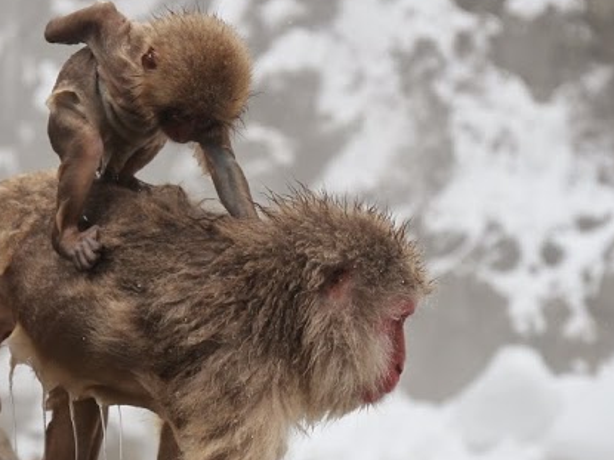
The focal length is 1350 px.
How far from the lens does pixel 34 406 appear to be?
8323 millimetres

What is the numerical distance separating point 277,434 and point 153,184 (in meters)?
0.61

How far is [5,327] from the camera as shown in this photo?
8.98ft

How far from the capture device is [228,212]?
2.40m

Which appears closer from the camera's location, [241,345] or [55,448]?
[241,345]

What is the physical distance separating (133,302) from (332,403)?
39 cm

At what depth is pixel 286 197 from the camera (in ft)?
8.13

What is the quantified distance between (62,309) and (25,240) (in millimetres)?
209

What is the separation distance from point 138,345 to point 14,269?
37cm

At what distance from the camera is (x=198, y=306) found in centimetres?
227

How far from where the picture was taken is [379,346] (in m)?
2.31

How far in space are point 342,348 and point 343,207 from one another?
0.27 metres

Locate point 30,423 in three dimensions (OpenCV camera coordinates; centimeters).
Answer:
(-183, 129, 879)

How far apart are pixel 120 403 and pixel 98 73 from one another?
61 cm

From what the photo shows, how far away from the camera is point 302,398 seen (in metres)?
2.26

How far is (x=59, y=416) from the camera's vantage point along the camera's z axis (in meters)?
2.67

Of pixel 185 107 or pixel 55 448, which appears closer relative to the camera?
pixel 185 107

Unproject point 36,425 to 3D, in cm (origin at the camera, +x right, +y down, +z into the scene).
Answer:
(-167, 120, 817)

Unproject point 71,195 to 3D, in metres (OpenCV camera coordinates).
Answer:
(-0.41, -0.06, 2.30)

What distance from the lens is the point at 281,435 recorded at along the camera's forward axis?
7.33ft

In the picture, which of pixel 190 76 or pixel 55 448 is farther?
pixel 55 448
